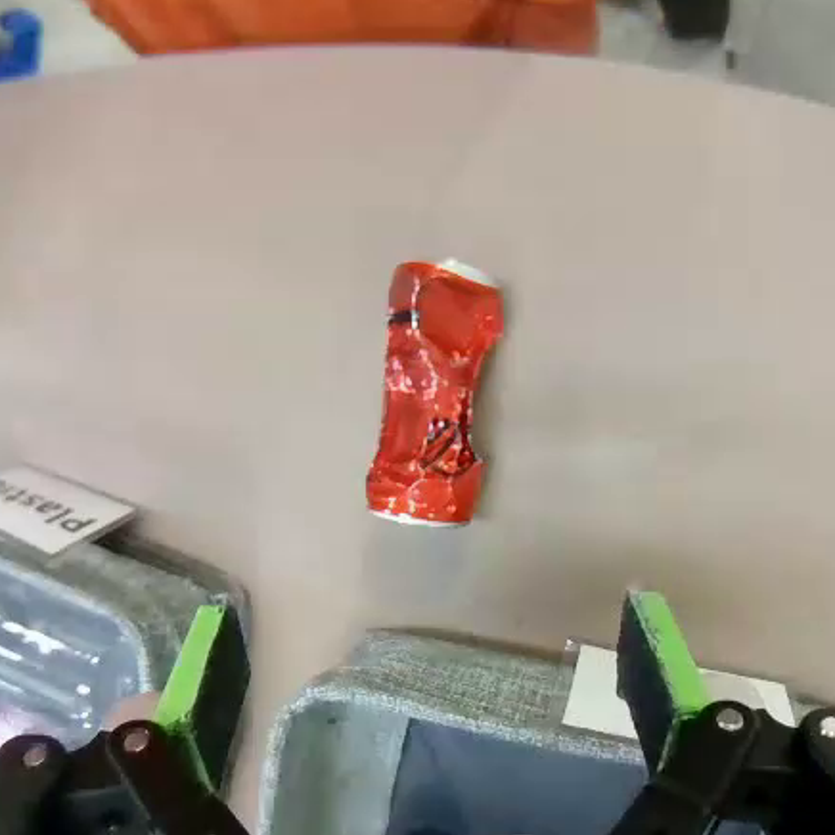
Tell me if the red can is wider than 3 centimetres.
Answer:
Yes
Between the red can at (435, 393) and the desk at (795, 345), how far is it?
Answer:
I'd say 18.3 centimetres.
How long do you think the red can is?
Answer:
close to 12.4 centimetres
